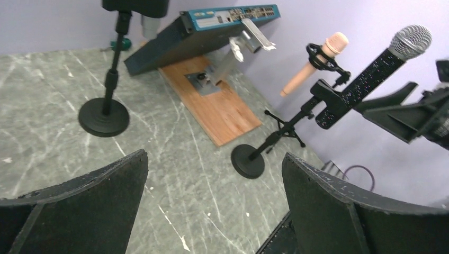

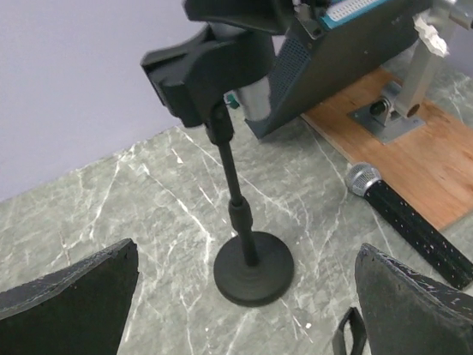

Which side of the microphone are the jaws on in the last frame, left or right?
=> Left
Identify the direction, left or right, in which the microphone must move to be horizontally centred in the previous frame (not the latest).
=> Left
